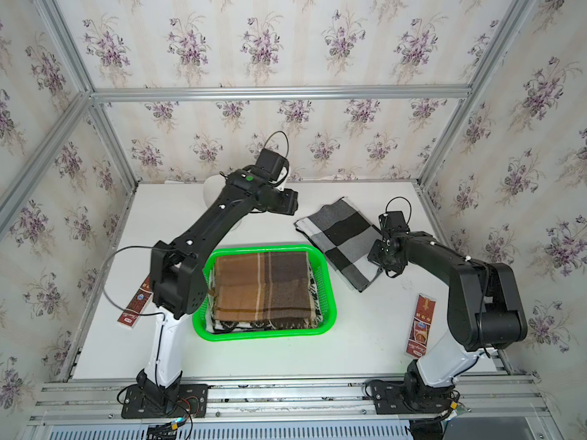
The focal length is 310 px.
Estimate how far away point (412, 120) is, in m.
1.08
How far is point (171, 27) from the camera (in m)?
0.84
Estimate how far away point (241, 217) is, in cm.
62.4
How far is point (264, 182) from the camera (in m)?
0.65
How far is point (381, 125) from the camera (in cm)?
109.3
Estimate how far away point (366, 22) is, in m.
0.85
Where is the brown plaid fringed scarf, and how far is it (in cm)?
(276, 289), 84.1 cm
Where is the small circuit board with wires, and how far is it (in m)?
(163, 431), 0.723 m
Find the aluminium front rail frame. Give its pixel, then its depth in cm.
(332, 411), 73.7 cm
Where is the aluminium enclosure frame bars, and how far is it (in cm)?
(96, 95), 95.5 cm
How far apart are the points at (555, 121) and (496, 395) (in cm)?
68.6
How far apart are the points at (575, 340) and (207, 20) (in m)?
1.18
